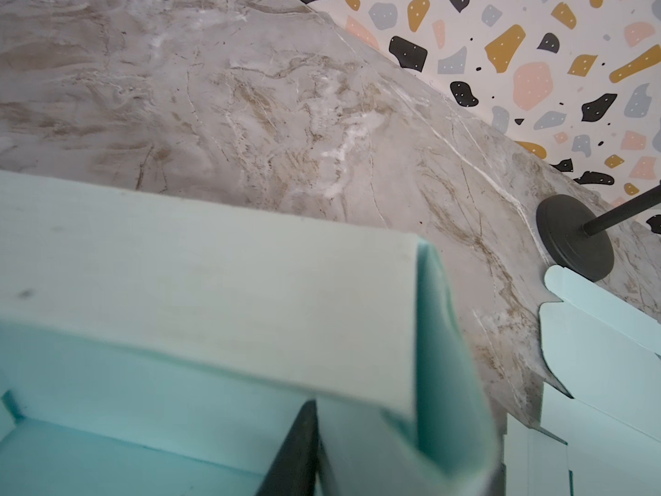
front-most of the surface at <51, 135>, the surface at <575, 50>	The surface at <51, 135>.
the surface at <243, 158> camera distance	290 mm.
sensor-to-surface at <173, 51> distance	314 mm.
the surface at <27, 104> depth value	254 mm.
